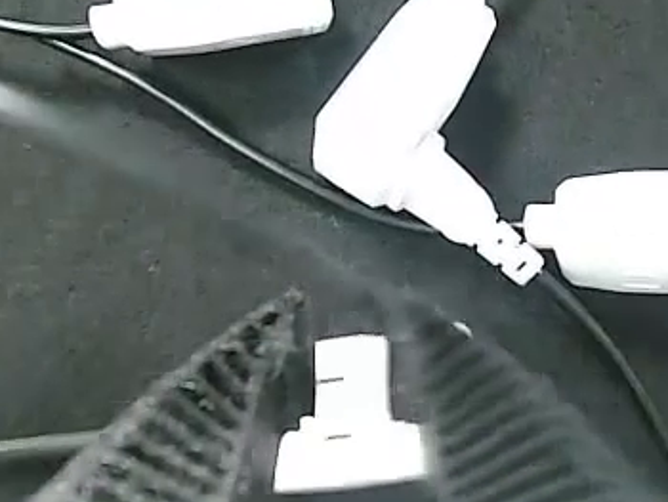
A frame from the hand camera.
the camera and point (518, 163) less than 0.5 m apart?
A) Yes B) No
A) Yes
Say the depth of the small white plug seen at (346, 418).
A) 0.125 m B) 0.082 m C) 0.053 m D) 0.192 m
A) 0.125 m
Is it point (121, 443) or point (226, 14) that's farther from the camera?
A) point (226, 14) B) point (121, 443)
A) point (226, 14)
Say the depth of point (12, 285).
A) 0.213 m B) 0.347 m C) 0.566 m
A) 0.213 m
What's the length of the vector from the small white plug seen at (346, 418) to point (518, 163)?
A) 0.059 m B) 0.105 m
B) 0.105 m
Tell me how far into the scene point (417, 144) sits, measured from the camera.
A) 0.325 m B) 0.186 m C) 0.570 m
B) 0.186 m
